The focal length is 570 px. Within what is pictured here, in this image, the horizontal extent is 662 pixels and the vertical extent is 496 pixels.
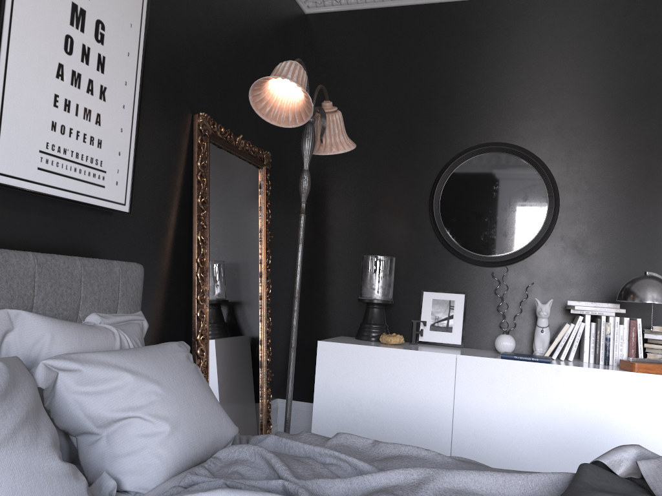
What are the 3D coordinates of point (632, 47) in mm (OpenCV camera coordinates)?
(2116, -1489, 4021)

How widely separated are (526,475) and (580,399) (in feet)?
6.04

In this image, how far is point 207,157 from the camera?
10.8 feet

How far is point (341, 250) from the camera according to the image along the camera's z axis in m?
4.56

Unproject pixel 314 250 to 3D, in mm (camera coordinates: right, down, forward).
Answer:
(-133, -69, 4631)

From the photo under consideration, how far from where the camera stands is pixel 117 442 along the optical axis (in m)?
1.73

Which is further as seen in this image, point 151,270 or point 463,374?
point 463,374

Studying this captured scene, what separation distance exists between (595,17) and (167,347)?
12.5 feet

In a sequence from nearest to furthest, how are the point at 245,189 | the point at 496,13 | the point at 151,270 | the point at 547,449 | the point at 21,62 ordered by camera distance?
the point at 21,62 < the point at 151,270 < the point at 547,449 < the point at 245,189 < the point at 496,13

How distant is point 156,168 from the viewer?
2946 millimetres

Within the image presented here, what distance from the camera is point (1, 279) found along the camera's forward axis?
1897mm

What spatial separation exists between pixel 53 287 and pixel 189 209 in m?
1.23

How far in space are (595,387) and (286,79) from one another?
2.46 meters

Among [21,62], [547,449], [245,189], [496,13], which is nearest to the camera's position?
[21,62]

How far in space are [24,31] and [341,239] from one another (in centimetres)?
285

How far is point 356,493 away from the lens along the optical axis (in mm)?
1556

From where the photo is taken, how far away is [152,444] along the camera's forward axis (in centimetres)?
172

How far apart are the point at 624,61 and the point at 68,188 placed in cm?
373

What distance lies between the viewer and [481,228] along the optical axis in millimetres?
4214

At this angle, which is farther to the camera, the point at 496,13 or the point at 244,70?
the point at 496,13

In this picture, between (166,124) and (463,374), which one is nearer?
(166,124)

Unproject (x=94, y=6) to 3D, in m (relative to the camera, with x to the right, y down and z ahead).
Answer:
(-0.99, -1.06, 2.40)

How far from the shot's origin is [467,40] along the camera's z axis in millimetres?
4378
